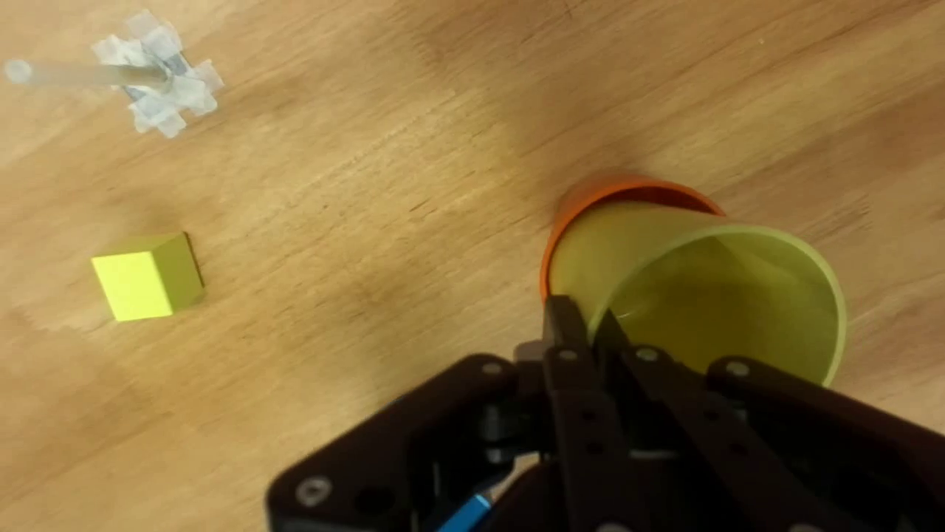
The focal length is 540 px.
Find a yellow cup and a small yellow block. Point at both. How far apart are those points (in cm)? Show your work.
Yellow cup: pixel (717, 289), depth ~ 20.2 cm
Small yellow block: pixel (145, 270), depth ~ 25.7 cm
Difference across the image ~ 24.7 cm
Depth difference = 25.7 - 20.2 = 5.5 cm
Distance = sqrt(difference across the image**2 + depth difference**2) = sqrt(24.7**2 + 5.5**2) = 25.3 cm
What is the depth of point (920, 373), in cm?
34.8
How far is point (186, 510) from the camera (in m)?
0.355
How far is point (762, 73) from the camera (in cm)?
26.7
